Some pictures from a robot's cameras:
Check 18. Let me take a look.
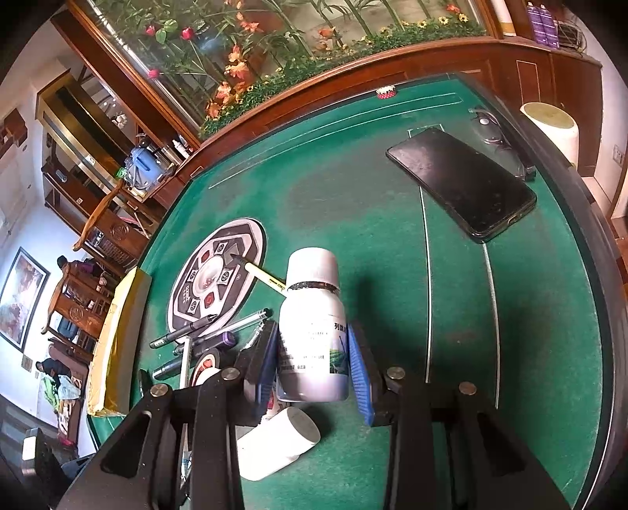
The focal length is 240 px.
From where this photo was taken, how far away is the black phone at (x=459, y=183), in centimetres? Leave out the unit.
16.4
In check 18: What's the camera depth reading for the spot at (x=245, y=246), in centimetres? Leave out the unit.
27.4
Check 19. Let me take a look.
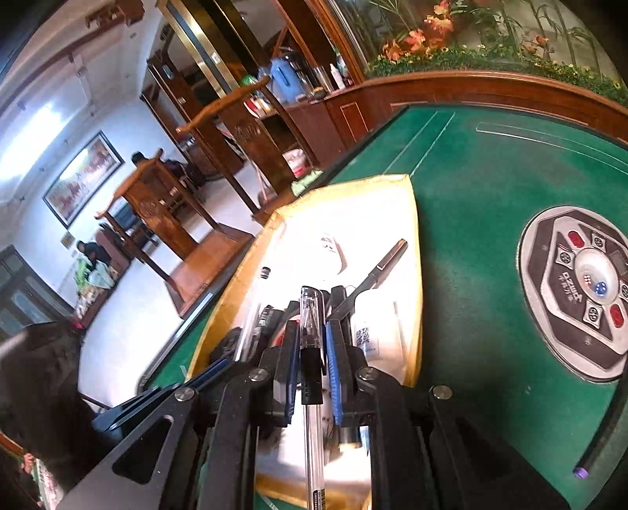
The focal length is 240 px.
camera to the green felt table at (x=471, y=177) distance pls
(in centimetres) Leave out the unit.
25.0
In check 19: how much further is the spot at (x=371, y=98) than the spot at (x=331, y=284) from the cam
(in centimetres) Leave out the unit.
87.7
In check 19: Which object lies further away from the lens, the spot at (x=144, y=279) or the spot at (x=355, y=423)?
spot at (x=144, y=279)
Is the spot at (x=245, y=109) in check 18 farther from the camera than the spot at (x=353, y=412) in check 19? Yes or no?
Yes
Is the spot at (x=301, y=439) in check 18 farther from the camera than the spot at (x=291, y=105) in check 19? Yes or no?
No
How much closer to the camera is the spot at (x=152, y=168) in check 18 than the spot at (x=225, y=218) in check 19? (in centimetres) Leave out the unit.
108.0
